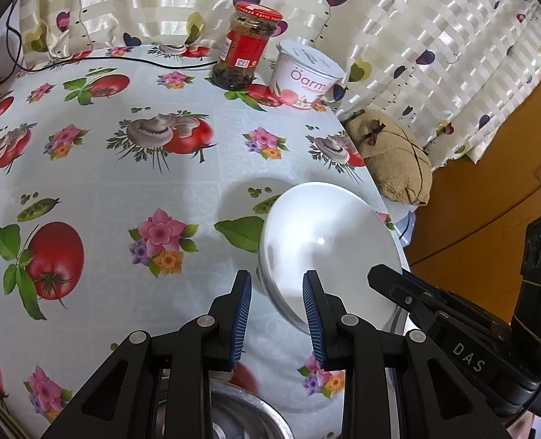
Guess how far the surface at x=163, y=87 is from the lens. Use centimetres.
25.1 centimetres.
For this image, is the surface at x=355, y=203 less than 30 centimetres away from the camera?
Yes.
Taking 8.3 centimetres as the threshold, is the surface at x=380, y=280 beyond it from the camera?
Yes.
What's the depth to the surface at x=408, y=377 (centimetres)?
4.7 centimetres.
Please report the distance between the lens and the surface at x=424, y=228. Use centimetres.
79.8 centimetres.
